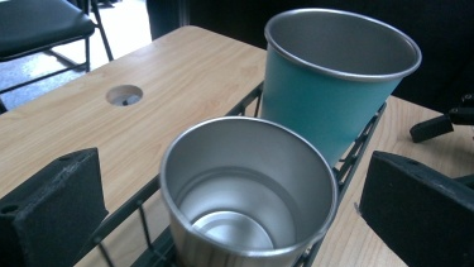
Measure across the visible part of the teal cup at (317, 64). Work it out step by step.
Physical span ~ 7.8 cm
Endpoints: (266, 28), (379, 107)
Span in pixels = sqrt((379 - 266)**2 + (107 - 28)**2) = 138 px
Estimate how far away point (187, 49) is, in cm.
47.6
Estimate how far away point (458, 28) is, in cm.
94.3
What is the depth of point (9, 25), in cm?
87.6
